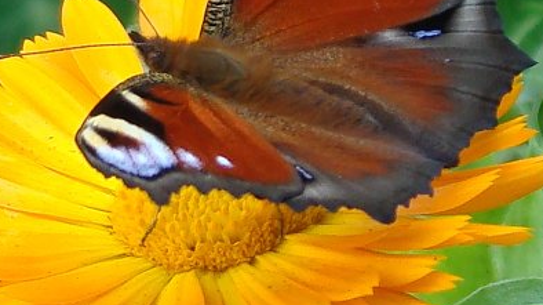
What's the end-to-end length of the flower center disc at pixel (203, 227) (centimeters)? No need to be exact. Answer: Approx. 2 cm
